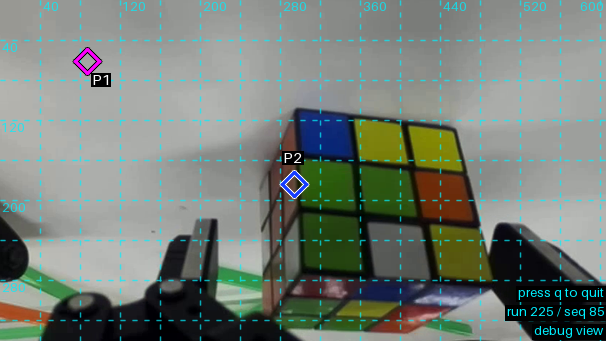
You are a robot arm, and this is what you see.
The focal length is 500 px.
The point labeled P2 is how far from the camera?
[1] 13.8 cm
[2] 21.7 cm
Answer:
[1] 13.8 cm
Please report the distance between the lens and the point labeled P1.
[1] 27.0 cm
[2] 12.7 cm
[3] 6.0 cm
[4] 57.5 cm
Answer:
[2] 12.7 cm
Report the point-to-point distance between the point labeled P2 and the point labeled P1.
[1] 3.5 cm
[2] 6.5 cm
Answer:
[2] 6.5 cm
